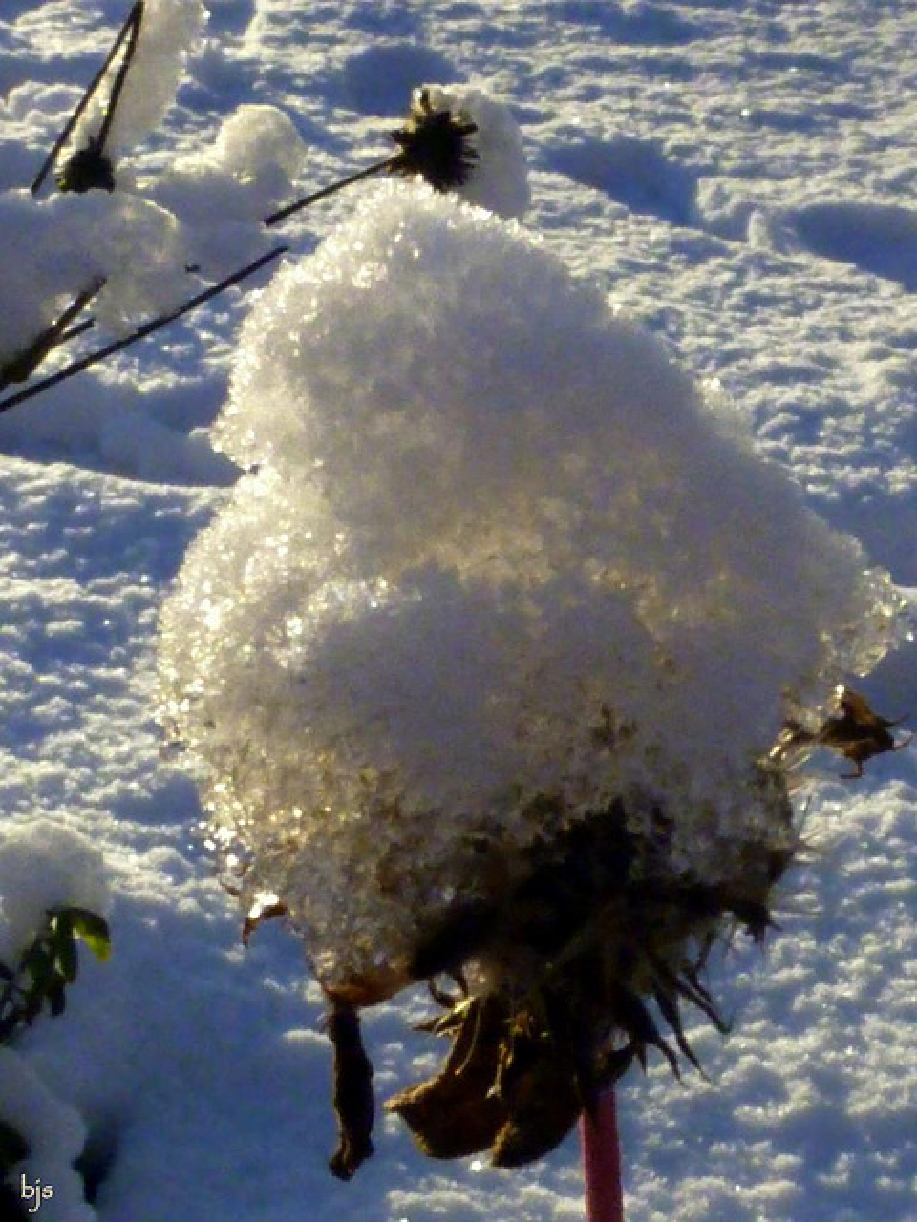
In camera coordinates, the dried flower bud at [436, 144] has a depth of 59 cm.
A string stretched from the dried flower bud at [436, 144] to the surface at [193, 990] would measure 24 cm.
The distance from the camera to the thin twig at [333, 189] is 56 cm.
The actual distance between the thin twig at [333, 189] and the surface at [853, 883] is close to 28 cm.
